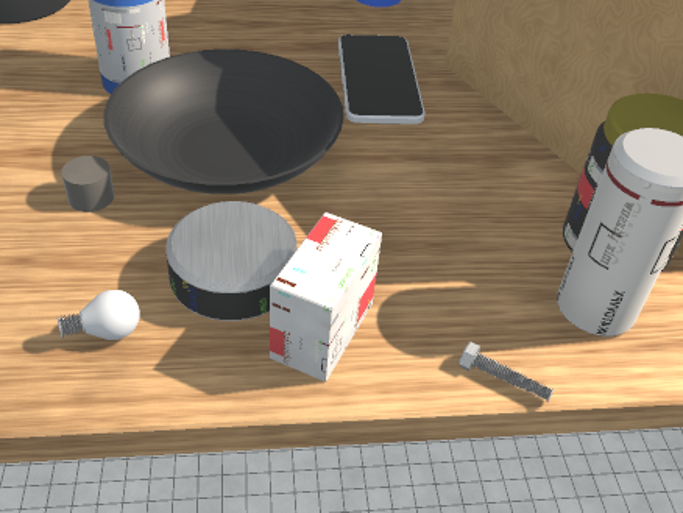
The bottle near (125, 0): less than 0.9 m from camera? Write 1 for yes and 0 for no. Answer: 1
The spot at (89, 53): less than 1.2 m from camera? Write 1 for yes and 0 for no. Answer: 1
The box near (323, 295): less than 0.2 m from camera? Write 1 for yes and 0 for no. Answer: 0
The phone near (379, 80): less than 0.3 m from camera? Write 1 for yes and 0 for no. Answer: 0
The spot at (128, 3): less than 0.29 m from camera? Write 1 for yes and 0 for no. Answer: 0
